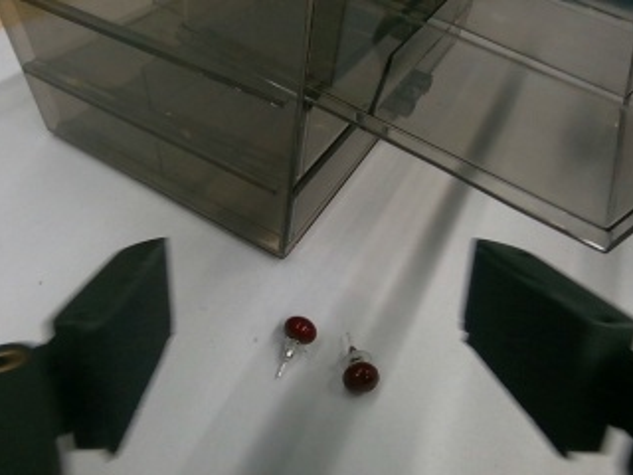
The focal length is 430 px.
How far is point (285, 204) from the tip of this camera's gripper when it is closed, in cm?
3.8

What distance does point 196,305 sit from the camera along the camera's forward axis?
15.1 centimetres

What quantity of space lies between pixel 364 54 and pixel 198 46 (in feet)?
0.15

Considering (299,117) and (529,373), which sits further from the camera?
(299,117)

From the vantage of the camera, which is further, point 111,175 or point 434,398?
point 111,175

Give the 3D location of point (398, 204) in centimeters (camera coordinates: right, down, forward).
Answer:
(3.6, -1.5, 19.7)

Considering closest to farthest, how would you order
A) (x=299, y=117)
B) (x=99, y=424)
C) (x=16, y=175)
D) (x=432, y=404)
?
(x=99, y=424)
(x=299, y=117)
(x=432, y=404)
(x=16, y=175)

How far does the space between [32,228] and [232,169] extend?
88mm

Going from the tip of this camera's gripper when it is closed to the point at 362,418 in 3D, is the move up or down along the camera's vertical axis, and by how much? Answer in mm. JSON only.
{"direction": "down", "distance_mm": 49}

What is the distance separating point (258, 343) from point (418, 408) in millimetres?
56

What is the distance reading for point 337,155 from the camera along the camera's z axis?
168 millimetres

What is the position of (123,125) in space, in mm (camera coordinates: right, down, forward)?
(-75, -44, 162)

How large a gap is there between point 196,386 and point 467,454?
0.09m

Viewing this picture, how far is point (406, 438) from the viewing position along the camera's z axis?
5.32 inches

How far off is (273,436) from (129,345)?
7.6 centimetres

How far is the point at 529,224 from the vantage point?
0.661 feet

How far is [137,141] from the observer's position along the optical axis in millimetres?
164

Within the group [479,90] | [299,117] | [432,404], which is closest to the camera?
[479,90]

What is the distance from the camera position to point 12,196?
6.67 inches

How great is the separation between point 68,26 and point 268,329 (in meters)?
0.13

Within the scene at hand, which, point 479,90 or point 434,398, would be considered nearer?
point 479,90

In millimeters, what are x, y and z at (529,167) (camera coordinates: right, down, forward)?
(48, -16, 102)

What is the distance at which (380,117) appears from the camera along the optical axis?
0.370 feet

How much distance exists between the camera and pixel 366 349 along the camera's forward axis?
0.15m

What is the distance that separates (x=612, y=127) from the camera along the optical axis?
8.9 cm

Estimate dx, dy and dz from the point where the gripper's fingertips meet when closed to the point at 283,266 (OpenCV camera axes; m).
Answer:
(-0.013, 0.004, 0.054)

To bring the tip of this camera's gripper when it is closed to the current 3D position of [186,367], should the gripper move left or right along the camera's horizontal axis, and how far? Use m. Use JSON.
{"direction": "left", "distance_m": 0.043}
